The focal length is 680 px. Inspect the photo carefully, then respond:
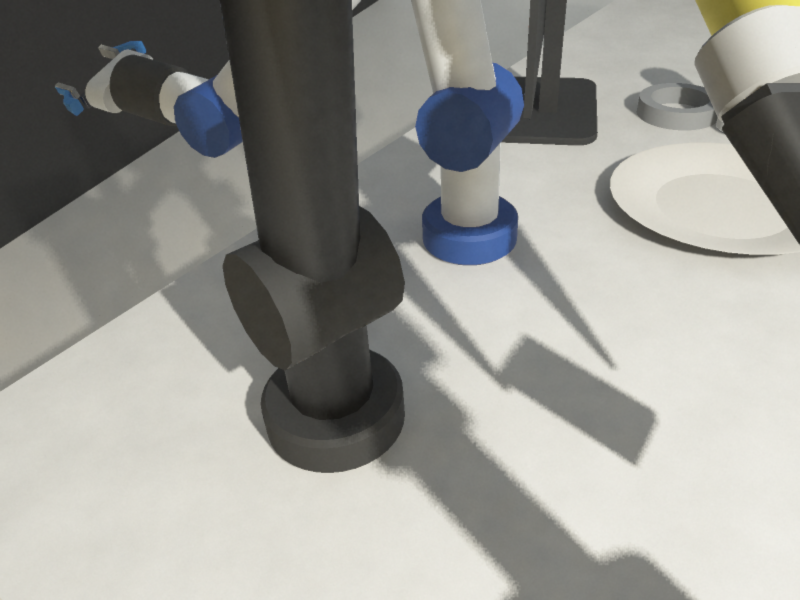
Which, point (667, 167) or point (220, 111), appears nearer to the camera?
point (220, 111)

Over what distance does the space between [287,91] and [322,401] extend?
8.90 inches

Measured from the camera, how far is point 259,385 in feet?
1.862

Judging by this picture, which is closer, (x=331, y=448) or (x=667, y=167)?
(x=331, y=448)

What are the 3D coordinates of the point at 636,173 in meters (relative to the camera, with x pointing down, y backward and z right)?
(-0.146, -0.789, 0.274)

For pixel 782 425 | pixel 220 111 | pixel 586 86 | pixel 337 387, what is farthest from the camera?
pixel 586 86

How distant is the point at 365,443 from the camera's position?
479 mm

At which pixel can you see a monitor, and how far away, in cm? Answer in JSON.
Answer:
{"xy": [574, 95], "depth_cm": 99.0}

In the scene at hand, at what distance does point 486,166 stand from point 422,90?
3.071 meters

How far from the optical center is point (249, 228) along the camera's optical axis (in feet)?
8.398

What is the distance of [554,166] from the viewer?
84.3 centimetres

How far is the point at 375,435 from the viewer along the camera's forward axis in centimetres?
48.1

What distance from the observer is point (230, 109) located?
724 mm

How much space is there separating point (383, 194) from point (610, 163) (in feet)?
0.933

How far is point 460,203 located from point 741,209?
31.6 cm

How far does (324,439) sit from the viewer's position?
0.472m

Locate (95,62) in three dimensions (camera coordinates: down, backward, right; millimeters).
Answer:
(-967, -2772, -1239)

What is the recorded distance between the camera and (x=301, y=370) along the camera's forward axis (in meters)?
0.460
